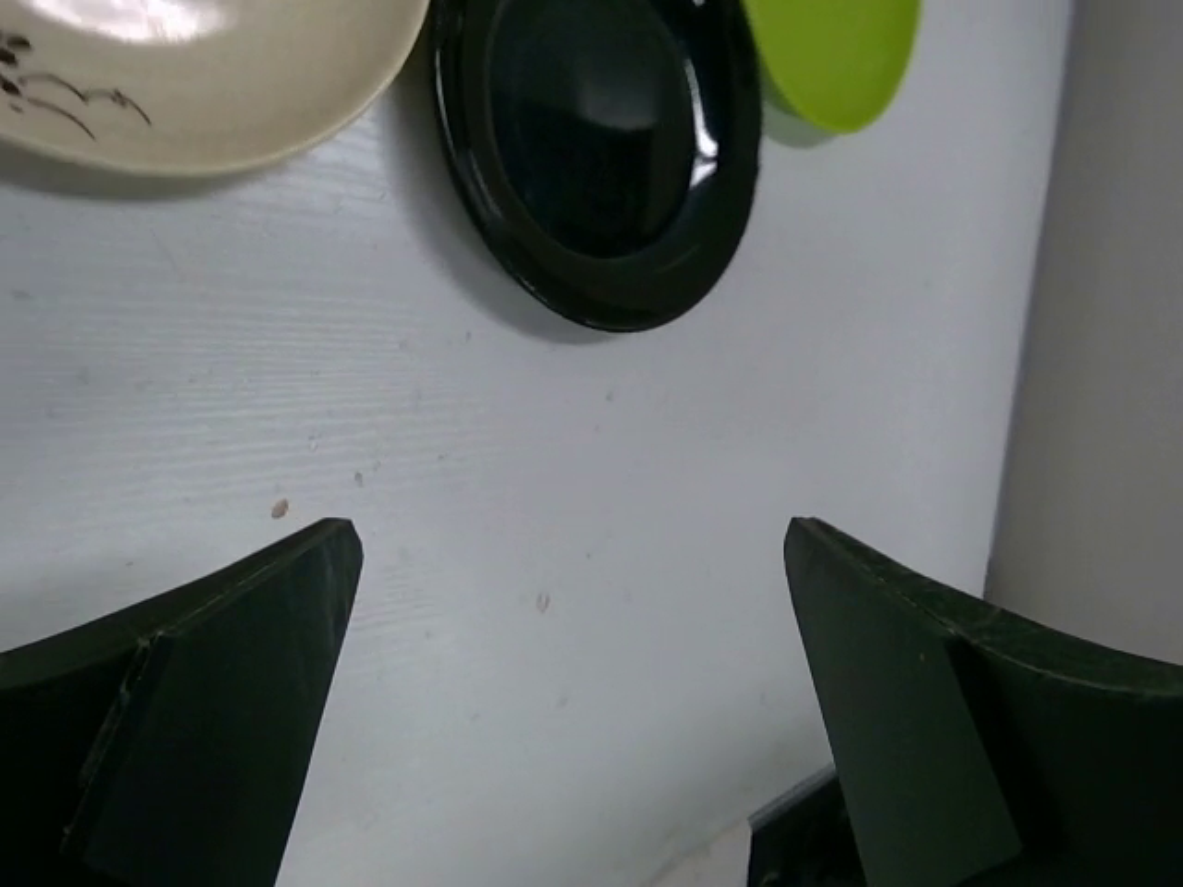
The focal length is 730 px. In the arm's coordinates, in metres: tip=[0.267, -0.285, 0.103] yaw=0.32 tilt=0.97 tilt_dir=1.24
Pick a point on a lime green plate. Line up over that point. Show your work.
Lime green plate: pixel (836, 54)
Spot straight below the gripper: (369, 468)
Error right in the image ≈ 0.233 m
Error up in the image ≈ 0.166 m
Image right, in the arm's axes = (cos(yaw), sin(yaw)) = (cos(0.32), sin(0.32)) = (0.949, 0.315)
Image up, in the arm's axes = (-sin(yaw), cos(yaw)) = (-0.315, 0.949)
Move = error right × image right + error up × image up = 0.233 × (0.949, 0.315) + 0.166 × (-0.315, 0.949) = (0.169, 0.231) m
New position = tip + move = (0.267, -0.285) + (0.169, 0.231) = (0.436, -0.054) m
Distance to move = √(0.169² + 0.231²) = 0.286 m
Lined up to begin with (within 0.02 m)? 0.286 ≥ 0.02, so no
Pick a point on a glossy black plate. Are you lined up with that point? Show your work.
Glossy black plate: pixel (597, 119)
Spot straight below the gripper: (369, 468)
Error right in the image ≈ 0.085 m
Error up in the image ≈ 0.112 m
Image right, in the arm's axes = (cos(yaw), sin(yaw)) = (cos(0.32), sin(0.32)) = (0.949, 0.315)
Image up, in the arm's axes = (-sin(yaw), cos(yaw)) = (-0.315, 0.949)
Move = error right × image right + error up × image up = 0.085 × (0.949, 0.315) + 0.112 × (-0.315, 0.949) = (0.045, 0.133) m
New position = tip + move = (0.267, -0.285) + (0.045, 0.133) = (0.312, -0.152) m
Distance to move = √(0.045² + 0.133²) = 0.140 m
Lined up (within 0.02 m)? 0.140 ≥ 0.02, so no
